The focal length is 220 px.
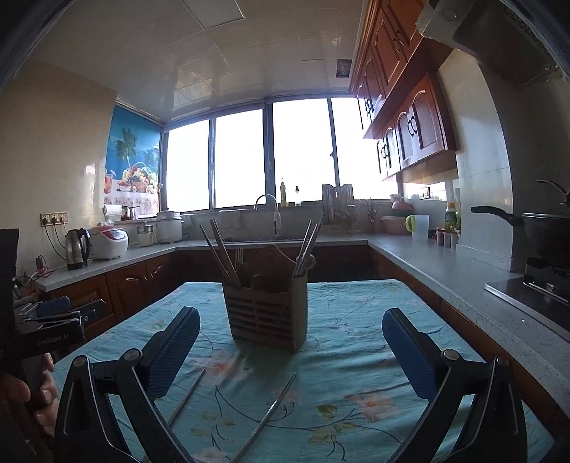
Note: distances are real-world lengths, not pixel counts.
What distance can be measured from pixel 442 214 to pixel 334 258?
0.817 metres

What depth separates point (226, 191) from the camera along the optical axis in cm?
221.9

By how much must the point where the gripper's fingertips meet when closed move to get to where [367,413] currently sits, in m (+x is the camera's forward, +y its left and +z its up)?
(0.069, -0.095, -0.172)

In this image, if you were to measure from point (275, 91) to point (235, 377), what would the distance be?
7.858ft

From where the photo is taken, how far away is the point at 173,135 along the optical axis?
2199 mm

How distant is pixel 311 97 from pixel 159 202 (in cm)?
208.0

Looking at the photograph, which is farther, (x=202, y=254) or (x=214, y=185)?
(x=214, y=185)

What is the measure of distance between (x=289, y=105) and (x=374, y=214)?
1.459 m

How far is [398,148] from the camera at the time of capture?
4.109ft

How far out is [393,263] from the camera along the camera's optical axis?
2.804 feet

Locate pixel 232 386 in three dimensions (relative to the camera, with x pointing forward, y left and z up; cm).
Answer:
(26.6, 8.4, -20.8)

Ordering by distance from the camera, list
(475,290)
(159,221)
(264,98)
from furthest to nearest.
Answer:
(264,98)
(159,221)
(475,290)

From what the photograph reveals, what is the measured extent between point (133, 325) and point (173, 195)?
7.384 feet

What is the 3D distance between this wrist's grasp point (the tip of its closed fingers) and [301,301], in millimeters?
248

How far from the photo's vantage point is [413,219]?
118.3 cm

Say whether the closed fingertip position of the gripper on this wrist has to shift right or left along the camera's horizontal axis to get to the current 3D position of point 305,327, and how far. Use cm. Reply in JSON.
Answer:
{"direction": "right", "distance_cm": 3.0}

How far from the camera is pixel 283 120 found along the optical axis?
6.705ft

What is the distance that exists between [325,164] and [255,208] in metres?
0.825

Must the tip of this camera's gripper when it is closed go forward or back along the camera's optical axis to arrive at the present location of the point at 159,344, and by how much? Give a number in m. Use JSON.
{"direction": "back", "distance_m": 0.061}

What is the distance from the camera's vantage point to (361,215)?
1.716m

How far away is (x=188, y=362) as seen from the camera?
314 millimetres

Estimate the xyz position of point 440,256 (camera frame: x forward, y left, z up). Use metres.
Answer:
(0.745, -0.619, -0.050)

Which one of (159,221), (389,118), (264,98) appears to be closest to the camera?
(389,118)

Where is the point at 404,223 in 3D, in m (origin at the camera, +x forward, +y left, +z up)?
(1.535, -0.894, 0.160)

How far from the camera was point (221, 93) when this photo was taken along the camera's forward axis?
5.899 feet

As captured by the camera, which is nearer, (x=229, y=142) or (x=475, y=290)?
(x=475, y=290)
